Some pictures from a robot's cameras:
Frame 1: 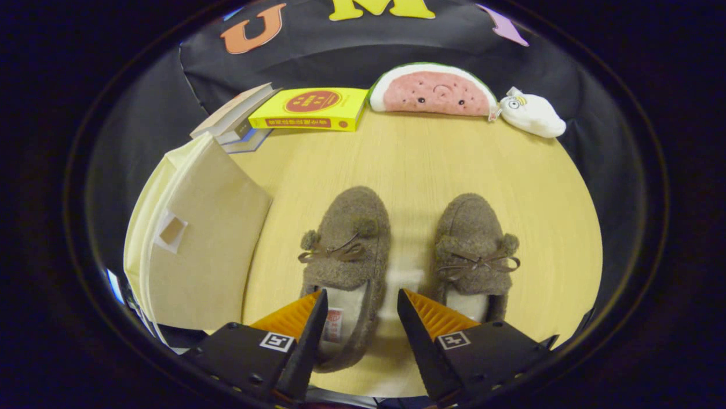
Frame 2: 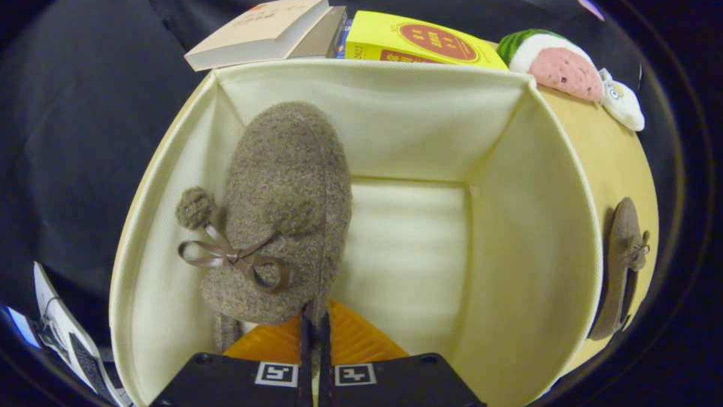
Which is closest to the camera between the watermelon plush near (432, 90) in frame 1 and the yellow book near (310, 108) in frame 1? the watermelon plush
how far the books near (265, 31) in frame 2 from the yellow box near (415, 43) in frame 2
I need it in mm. roughly 209 mm
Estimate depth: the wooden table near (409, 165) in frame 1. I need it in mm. roughly 293 mm
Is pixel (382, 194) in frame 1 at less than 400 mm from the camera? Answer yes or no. yes
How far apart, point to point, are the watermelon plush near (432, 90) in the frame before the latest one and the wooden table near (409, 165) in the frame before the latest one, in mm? roughly 220 mm
